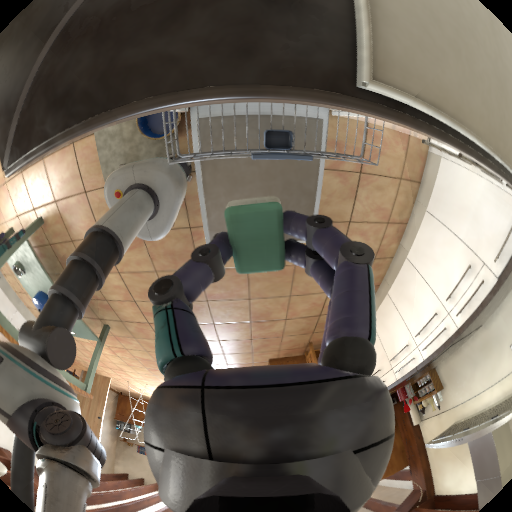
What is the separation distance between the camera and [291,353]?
2.374 meters

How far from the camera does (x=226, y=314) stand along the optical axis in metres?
1.734

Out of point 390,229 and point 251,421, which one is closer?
point 251,421

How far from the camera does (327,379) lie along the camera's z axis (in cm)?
3.0

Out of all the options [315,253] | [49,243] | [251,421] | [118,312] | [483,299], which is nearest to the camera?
[251,421]

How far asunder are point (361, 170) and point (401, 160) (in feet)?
1.072

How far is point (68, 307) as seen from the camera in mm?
314

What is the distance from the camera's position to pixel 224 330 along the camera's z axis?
1.899m

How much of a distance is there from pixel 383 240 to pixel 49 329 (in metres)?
1.809

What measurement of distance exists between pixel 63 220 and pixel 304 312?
7.143ft

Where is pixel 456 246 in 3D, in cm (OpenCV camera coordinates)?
(114.9, -5.4, 76.8)

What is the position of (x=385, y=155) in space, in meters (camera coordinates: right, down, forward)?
(0.784, -0.608, 0.959)

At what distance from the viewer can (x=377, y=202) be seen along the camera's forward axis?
3.805 ft

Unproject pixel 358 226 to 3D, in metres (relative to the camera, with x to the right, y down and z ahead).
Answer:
(0.701, -0.202, 1.269)

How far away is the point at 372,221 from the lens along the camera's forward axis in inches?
49.22

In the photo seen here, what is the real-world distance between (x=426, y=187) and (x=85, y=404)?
6250mm

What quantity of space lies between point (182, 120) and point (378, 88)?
991 millimetres

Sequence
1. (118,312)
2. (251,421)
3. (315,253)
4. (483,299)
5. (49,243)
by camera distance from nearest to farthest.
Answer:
(251,421)
(315,253)
(483,299)
(49,243)
(118,312)

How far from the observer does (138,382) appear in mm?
3157

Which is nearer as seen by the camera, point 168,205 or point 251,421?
point 251,421

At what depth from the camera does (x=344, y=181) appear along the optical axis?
1.067 meters

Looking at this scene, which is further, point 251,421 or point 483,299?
point 483,299

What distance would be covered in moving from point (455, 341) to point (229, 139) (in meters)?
1.679
